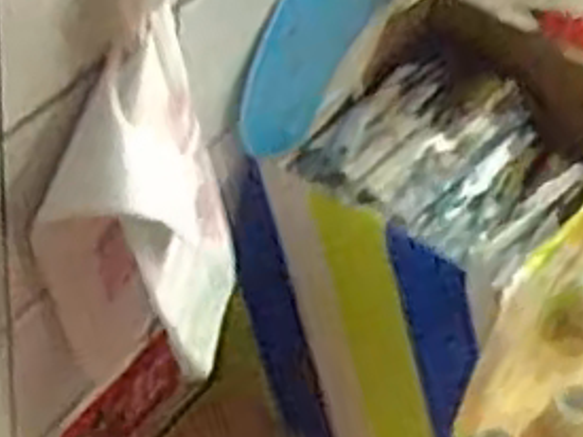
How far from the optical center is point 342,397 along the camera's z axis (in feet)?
3.186

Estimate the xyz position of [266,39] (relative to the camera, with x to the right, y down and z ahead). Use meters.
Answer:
(-0.017, -0.122, 0.837)

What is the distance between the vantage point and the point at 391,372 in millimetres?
960

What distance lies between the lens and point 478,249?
91.1cm

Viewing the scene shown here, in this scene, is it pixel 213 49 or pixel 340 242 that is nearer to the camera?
pixel 213 49

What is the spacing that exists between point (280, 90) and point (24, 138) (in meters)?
0.301

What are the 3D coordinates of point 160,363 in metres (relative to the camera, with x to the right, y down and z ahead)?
(-0.103, 0.113, 0.963)

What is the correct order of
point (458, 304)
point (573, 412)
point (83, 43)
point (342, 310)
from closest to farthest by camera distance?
point (83, 43) < point (458, 304) < point (342, 310) < point (573, 412)

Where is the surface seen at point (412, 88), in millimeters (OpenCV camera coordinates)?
(98, -106, 1013)

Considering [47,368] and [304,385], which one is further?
[304,385]

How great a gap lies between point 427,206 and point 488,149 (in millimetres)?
84

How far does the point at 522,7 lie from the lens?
109.2 centimetres

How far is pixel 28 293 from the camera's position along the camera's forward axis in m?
0.709

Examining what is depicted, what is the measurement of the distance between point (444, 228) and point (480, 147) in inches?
3.63

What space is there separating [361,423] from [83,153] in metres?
0.420

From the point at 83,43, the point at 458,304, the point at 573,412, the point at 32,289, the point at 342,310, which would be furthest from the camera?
the point at 573,412

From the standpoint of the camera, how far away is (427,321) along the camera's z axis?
0.873 meters

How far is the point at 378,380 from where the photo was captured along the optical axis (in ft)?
3.165

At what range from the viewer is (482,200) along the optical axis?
0.978 m

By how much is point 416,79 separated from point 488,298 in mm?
237

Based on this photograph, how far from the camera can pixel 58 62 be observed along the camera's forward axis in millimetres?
635

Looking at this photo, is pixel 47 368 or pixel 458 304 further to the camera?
pixel 458 304

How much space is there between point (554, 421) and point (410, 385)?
186mm
